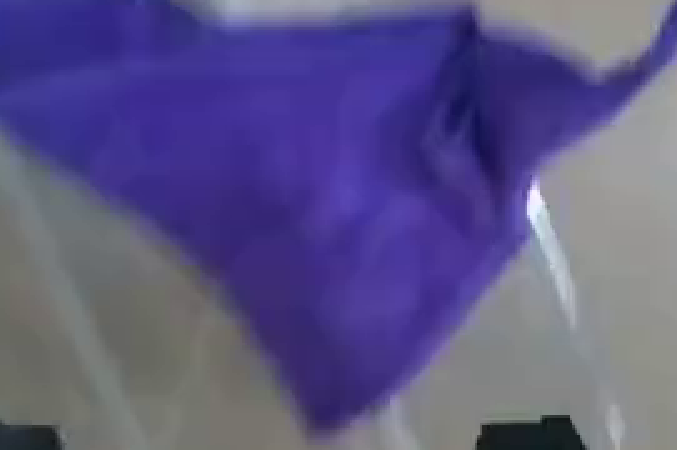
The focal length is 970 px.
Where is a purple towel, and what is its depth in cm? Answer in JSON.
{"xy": [343, 163], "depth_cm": 30.0}
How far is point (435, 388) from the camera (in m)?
0.49
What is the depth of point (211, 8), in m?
0.44
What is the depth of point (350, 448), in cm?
47.6
